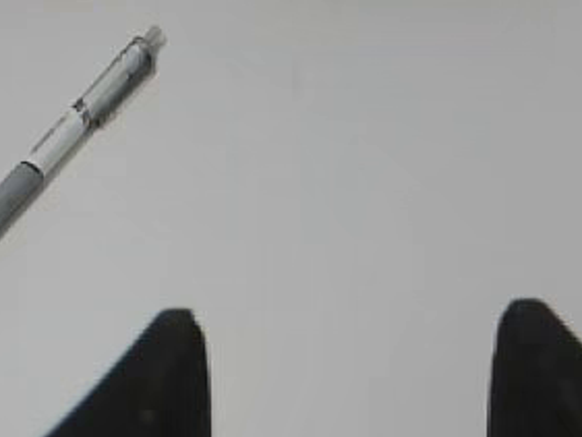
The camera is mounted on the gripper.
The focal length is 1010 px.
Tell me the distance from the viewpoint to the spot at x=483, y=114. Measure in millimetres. Somewhere near 442 millimetres.
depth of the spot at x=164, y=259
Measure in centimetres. 41.1 centimetres.
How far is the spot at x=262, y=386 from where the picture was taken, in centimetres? That's 37.6 centimetres.
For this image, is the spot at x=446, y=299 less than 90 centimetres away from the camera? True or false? True
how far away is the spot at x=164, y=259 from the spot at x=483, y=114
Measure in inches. roughly 6.0 inches
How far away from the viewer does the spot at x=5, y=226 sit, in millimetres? Roughly 426 millimetres from the viewpoint.
